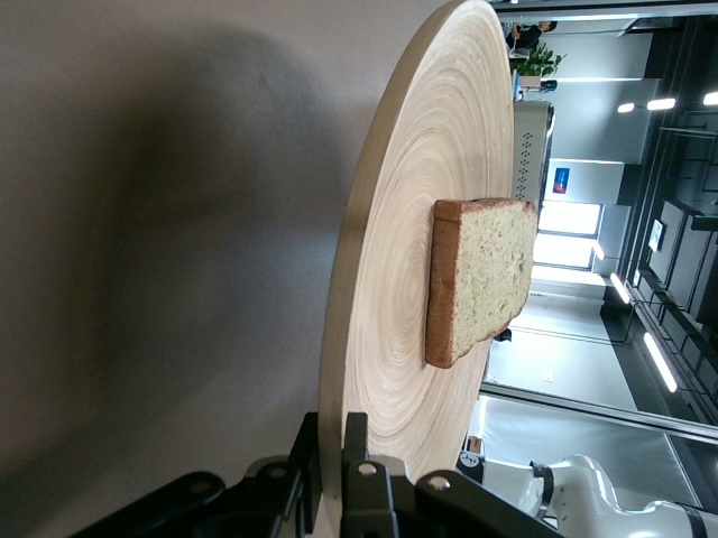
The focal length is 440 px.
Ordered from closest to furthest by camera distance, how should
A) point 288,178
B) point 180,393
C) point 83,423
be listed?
point 83,423
point 180,393
point 288,178

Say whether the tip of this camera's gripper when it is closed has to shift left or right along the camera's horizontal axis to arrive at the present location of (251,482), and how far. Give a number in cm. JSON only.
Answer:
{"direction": "left", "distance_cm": 1.9}

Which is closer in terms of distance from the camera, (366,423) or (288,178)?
(366,423)

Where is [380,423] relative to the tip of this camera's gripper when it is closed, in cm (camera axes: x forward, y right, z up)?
(6.3, 2.0, -1.6)

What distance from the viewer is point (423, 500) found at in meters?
0.107

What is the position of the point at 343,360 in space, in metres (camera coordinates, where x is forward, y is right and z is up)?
(0.136, -0.006, -0.027)

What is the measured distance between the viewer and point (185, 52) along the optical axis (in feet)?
0.574

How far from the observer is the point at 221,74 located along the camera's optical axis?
0.198 metres

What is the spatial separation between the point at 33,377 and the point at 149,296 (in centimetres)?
4.9

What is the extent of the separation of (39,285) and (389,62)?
39.8 centimetres

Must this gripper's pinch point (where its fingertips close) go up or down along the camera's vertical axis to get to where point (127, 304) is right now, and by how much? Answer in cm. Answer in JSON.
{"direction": "up", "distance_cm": 5.1}

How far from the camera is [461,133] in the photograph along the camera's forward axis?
0.259 meters

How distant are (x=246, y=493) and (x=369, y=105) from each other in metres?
0.356

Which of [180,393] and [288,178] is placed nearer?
[180,393]

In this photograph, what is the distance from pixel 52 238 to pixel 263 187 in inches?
4.82

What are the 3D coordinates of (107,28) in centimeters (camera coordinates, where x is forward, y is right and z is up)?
(14.2, -8.4, 8.1)

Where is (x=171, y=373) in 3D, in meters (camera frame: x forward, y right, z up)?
(0.191, -0.085, -0.044)

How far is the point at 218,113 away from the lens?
198 mm

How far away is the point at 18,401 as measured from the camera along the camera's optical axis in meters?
0.131

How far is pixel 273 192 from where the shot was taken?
25.4 centimetres

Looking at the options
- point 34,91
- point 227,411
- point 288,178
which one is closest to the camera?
point 34,91

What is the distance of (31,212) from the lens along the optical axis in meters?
0.128

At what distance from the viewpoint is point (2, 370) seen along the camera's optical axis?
126 millimetres

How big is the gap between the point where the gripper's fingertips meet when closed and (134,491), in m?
0.091

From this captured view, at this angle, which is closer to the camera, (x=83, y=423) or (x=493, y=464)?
(x=83, y=423)

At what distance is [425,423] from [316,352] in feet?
0.350

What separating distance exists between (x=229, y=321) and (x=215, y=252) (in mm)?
39
